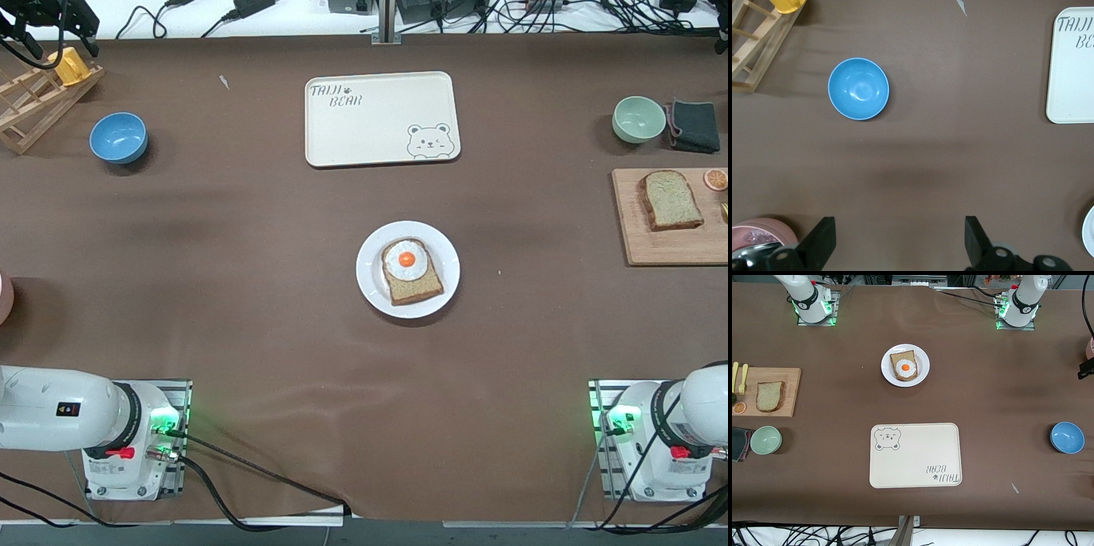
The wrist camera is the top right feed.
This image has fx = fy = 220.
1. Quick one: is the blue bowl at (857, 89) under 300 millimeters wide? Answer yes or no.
Yes.
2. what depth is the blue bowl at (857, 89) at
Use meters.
0.52 meters.
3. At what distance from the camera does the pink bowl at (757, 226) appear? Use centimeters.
52 centimeters.
